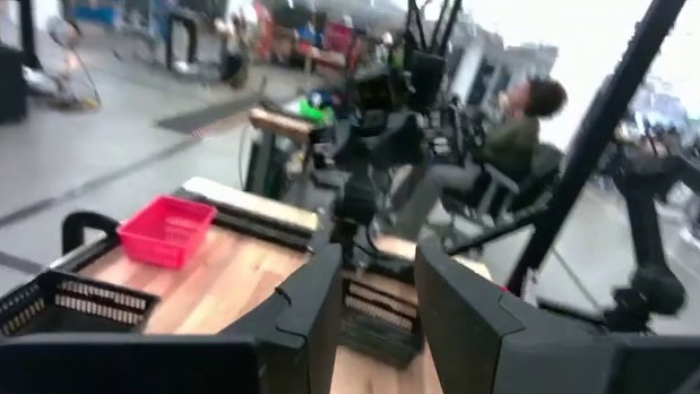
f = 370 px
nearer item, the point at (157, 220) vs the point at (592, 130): the point at (592, 130)
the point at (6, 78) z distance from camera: 2.79 metres
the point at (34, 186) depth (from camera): 2.27 metres
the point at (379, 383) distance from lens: 0.50 metres
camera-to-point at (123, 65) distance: 5.29 metres
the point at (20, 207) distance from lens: 2.06 metres
